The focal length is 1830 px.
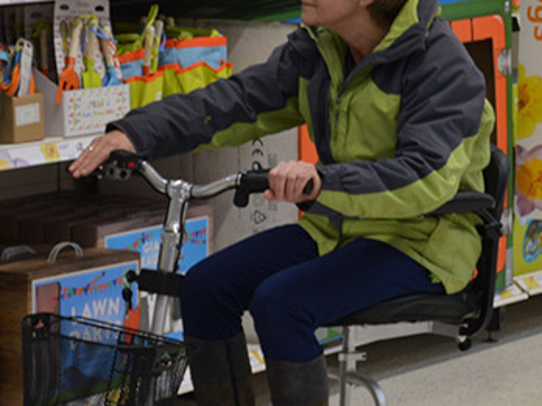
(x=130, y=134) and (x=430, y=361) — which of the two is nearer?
(x=130, y=134)

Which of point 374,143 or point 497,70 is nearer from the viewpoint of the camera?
point 374,143

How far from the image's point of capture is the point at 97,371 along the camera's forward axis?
10.1 ft

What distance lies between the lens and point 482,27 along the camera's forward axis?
5.20 m

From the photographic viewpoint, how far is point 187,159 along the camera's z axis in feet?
15.9

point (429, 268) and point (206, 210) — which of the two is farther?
point (206, 210)

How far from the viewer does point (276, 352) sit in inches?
132

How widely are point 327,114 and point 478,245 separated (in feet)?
1.27

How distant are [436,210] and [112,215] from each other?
141 cm

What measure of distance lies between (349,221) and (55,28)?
104cm

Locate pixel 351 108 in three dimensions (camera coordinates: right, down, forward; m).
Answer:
(0.15, -0.18, 3.47)

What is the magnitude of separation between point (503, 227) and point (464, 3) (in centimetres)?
168

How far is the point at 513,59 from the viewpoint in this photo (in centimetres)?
596

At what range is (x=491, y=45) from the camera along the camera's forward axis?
17.3 feet

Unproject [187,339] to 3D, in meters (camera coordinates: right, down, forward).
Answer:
(-0.16, 0.26, 3.46)

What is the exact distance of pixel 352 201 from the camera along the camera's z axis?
3.16 m

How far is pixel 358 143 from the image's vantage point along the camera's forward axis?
345cm

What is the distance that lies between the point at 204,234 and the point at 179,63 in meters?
0.45

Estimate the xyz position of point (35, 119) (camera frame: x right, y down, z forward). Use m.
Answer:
(-0.53, -0.19, 4.18)

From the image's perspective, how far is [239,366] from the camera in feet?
11.4

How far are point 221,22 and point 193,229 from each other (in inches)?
22.3
